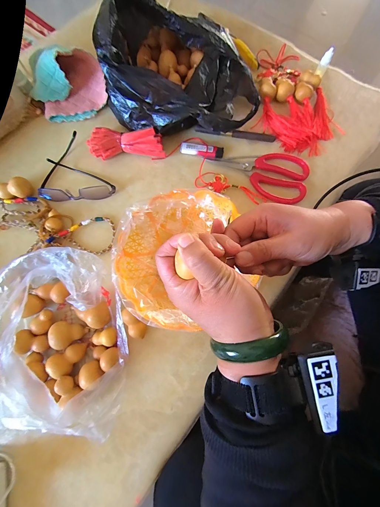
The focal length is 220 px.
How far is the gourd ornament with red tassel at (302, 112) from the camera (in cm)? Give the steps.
Endpoints: (286, 43), (286, 151)
True size ≈ 21.5 cm
Apparent size = 151 - 43 = 108 px
Distance = focal length × true size / apparent size = 220 × 21.5 / 108 = 43.8 cm
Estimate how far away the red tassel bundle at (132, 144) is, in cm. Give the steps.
Endpoints: (86, 144), (162, 144)
True size ≈ 13.9 cm
Apparent size = 162 - 86 = 76 px
Distance = focal length × true size / apparent size = 220 × 13.9 / 76 = 40.2 cm
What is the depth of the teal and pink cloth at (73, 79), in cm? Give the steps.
Endpoints: (30, 94), (107, 95)
True size ≈ 14.4 cm
Apparent size = √((107 - 30)² + (95 - 94)²) = 77 px
Distance = focal length × true size / apparent size = 220 × 14.4 / 77 = 41.1 cm
